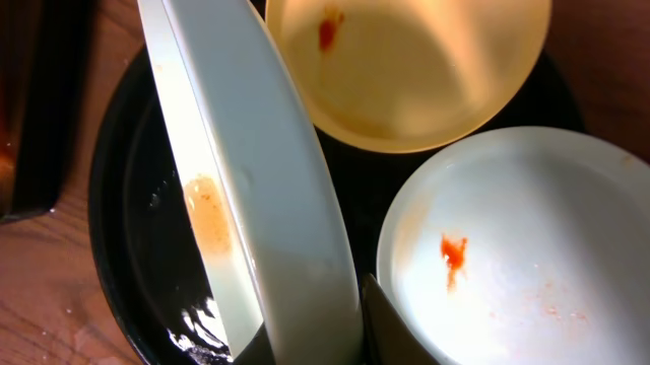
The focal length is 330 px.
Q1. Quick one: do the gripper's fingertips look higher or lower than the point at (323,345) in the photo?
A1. higher

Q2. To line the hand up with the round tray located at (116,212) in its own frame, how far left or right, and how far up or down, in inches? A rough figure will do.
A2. 6in to the left; 2in down

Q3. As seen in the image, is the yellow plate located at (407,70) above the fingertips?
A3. yes

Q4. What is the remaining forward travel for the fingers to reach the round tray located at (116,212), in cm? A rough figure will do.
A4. 15cm

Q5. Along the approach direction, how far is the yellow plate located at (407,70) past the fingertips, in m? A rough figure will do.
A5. 0.18m

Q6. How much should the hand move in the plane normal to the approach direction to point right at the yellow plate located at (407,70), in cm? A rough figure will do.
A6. 6cm to the right; 5cm up

